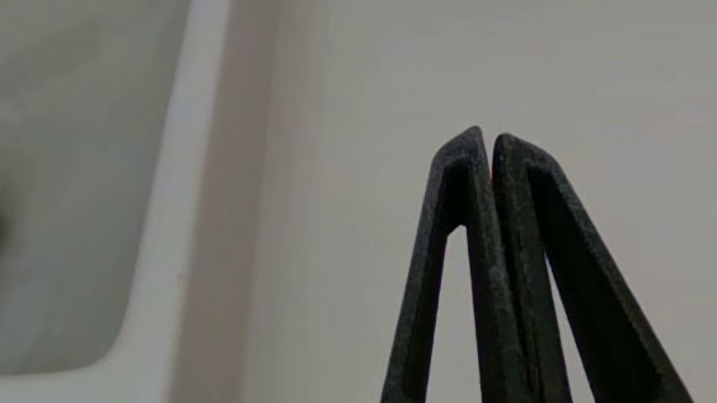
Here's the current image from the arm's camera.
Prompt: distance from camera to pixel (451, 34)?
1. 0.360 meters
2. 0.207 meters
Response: 1

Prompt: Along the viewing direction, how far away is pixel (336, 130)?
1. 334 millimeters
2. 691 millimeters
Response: 1

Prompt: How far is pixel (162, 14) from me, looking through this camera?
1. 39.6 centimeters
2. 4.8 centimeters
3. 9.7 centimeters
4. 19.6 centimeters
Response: 1

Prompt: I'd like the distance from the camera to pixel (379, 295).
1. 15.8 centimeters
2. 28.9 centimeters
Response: 2

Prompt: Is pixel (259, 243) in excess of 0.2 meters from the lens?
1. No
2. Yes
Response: 2

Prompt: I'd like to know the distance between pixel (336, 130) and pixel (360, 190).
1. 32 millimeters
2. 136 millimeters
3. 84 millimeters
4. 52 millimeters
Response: 1

